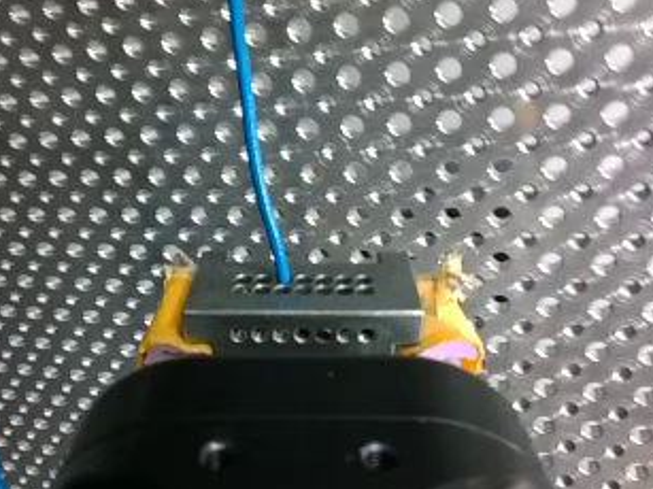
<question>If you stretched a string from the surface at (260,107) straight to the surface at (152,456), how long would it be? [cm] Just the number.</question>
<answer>22.2</answer>
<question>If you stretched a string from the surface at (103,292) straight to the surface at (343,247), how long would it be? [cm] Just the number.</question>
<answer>14.3</answer>
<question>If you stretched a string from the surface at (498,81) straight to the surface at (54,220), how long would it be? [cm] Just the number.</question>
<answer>23.5</answer>
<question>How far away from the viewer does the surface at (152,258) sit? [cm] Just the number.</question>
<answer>32.7</answer>
